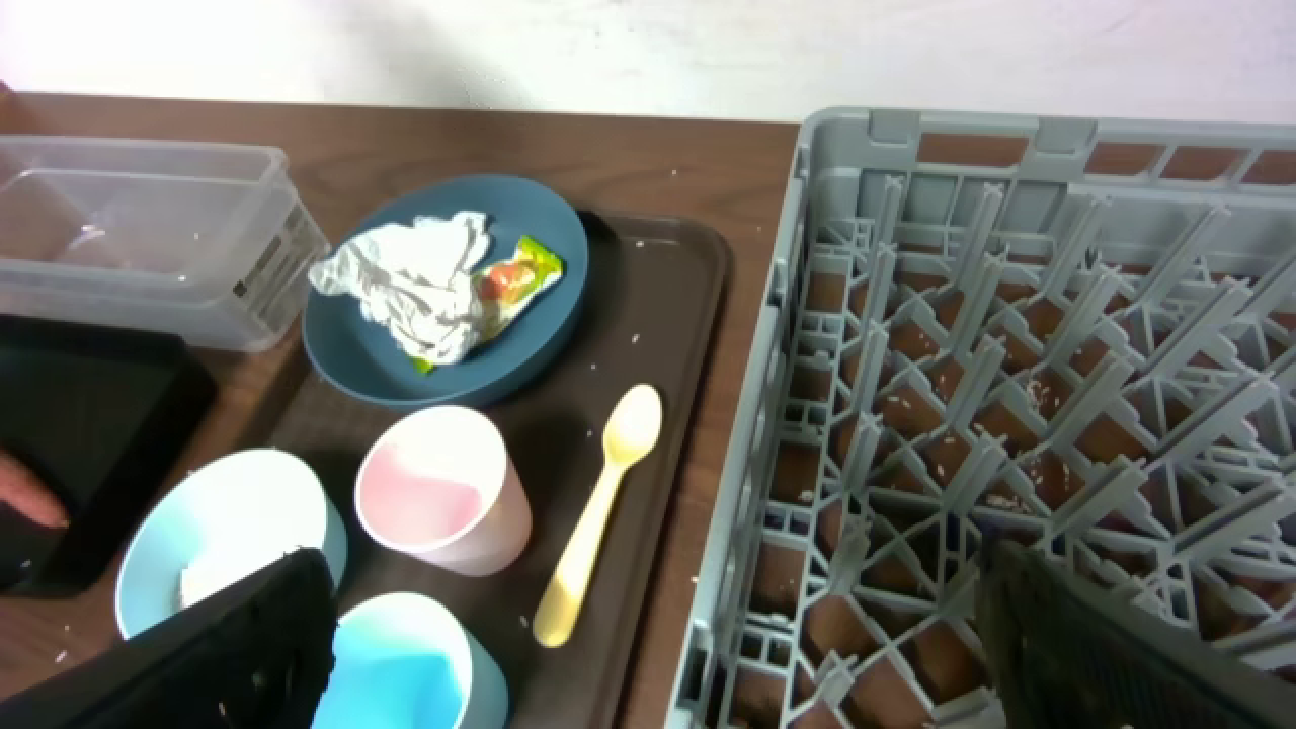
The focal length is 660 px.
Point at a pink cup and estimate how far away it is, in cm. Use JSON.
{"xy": [442, 509], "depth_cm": 36.3}
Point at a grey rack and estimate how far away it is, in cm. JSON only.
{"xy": [1019, 381], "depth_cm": 38.2}
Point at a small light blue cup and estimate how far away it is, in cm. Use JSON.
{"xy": [416, 679], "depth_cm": 33.6}
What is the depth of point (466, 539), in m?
0.31
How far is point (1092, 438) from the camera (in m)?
0.36
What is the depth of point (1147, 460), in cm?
34.7
